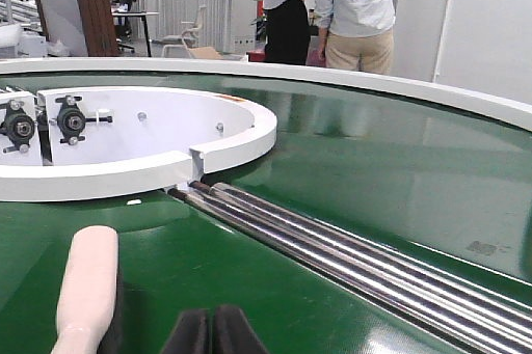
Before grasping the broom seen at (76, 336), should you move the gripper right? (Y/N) N
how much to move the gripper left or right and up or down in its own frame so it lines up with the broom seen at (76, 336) left 7.3 cm, then down 9.4 cm
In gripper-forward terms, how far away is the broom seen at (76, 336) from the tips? about 14.2 cm
